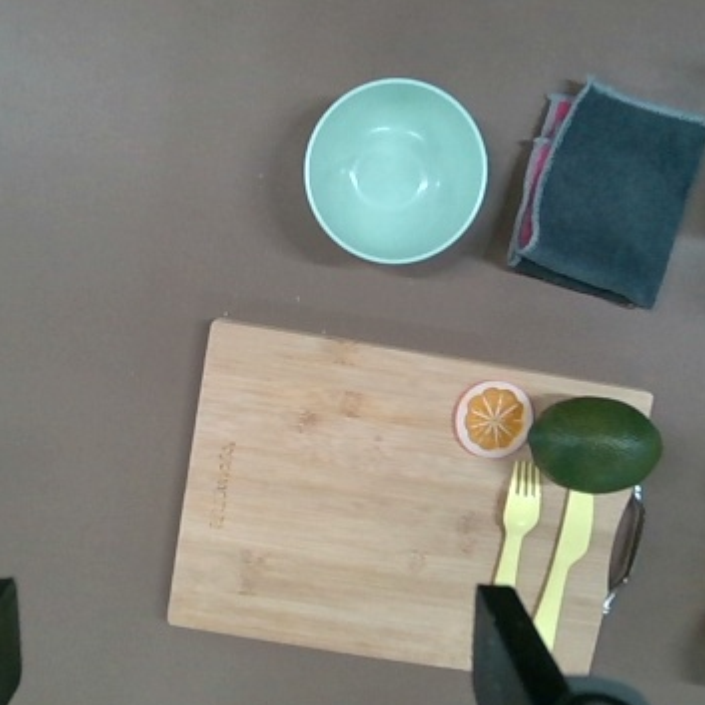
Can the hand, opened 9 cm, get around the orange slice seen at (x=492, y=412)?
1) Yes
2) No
1
